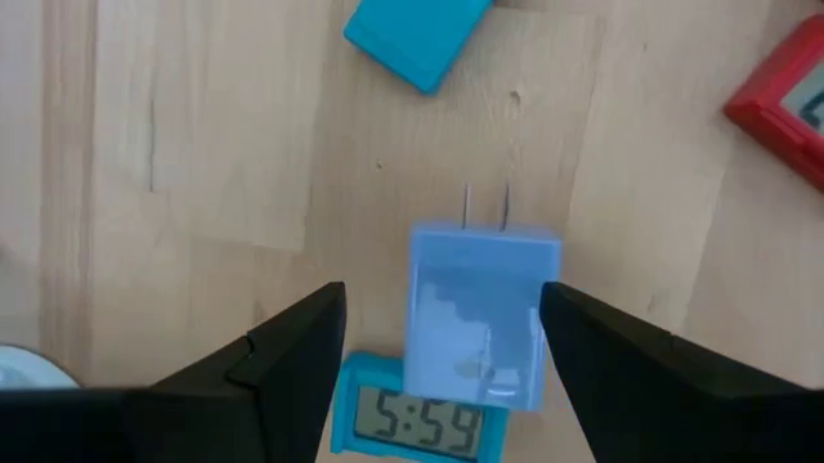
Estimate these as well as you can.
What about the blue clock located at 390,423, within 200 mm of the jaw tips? yes
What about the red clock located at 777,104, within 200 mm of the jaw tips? yes
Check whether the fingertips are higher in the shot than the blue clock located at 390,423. yes
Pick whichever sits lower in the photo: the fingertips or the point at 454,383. the point at 454,383
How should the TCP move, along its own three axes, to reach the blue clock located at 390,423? left: 17 mm; down: 60 mm; forward: 17 mm
